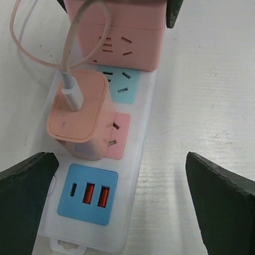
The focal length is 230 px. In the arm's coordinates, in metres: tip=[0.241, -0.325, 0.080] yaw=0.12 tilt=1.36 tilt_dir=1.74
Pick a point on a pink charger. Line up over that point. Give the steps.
Pink charger: at (78, 112)
Where the gripper would land: (116, 165)
Offset right in the picture ≈ -0.013 m
Offset up in the picture ≈ 0.019 m
Picture right, in the arm's axes = (cos(yaw), sin(yaw)) = (cos(0.12), sin(0.12)) = (0.993, 0.120)
Picture up, in the arm's axes = (-sin(yaw), cos(yaw)) = (-0.120, 0.993)
Move = offset right × picture right + offset up × picture up = -0.013 × (0.993, 0.120) + 0.019 × (-0.120, 0.993) = (-0.015, 0.017) m
New position = tip + move = (0.241, -0.325) + (-0.015, 0.017) = (0.226, -0.308) m
Length of the move = √((-0.015)² + 0.017²) = 0.023 m
Lined up before the move (within 0.02 m)? 0.023 ≥ 0.02, so no
